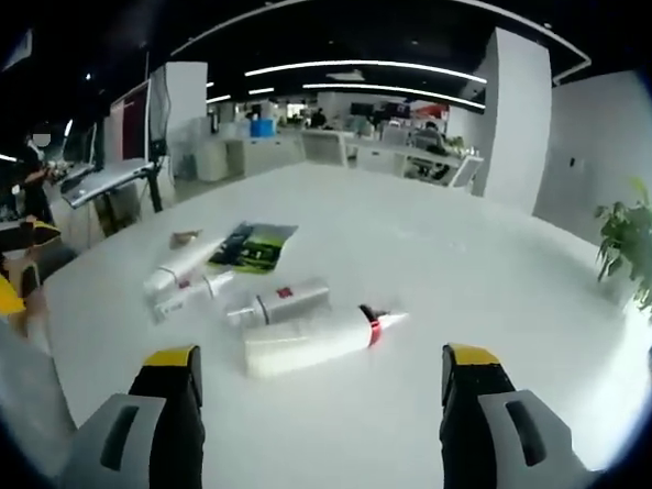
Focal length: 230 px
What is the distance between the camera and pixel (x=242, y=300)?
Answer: 27.5 centimeters
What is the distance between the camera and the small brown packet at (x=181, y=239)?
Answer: 39.7 centimeters
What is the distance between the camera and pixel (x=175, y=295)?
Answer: 23.3 centimeters
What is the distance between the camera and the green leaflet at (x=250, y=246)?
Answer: 38.4 centimeters
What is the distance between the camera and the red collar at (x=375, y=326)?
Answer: 21.1 centimeters
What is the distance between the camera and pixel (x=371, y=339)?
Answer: 21.4 centimeters
